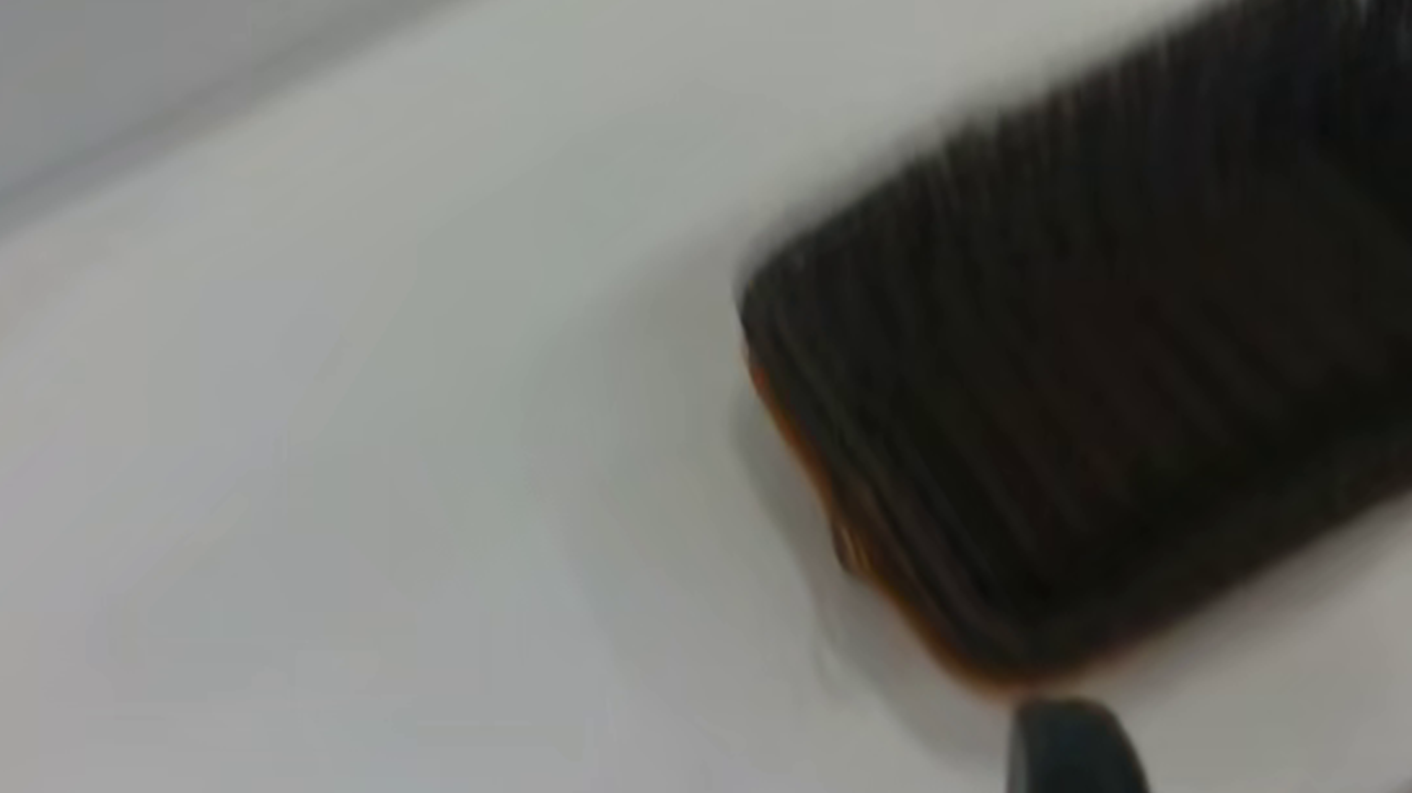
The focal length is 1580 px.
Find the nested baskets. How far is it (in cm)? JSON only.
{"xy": [1161, 327], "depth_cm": 62.6}
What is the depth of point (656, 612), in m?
0.640
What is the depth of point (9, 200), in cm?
73.0
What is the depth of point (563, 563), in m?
0.650
